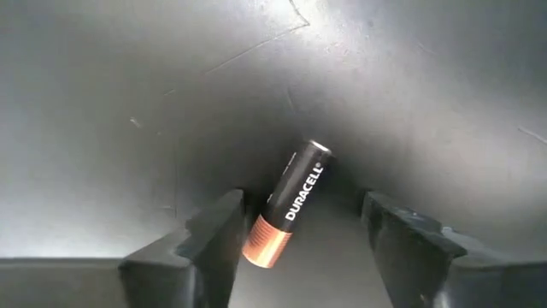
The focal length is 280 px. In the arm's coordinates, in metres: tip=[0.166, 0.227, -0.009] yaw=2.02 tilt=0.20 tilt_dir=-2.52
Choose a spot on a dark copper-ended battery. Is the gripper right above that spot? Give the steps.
Dark copper-ended battery: pixel (289, 205)
Where the gripper would land: (302, 202)
Gap right in the image ≈ -0.005 m
Gap up in the image ≈ 0.000 m
Image right, in the arm's axes = (cos(yaw), sin(yaw)) = (cos(2.02), sin(2.02)) = (-0.434, 0.901)
Image up, in the arm's axes = (-sin(yaw), cos(yaw)) = (-0.901, -0.434)
Move = gap right × image right + gap up × image up = -0.005 × (-0.434, 0.901) + 0.000 × (-0.901, -0.434) = (0.002, -0.005) m
Goal = tip + move = (0.166, 0.227) + (0.002, -0.005) = (0.168, 0.222) m
Length of the move = √(0.002² + (-0.005)²) = 0.005 m
Lined up (within 0.02 m)? 0.005 < 0.02, so yes
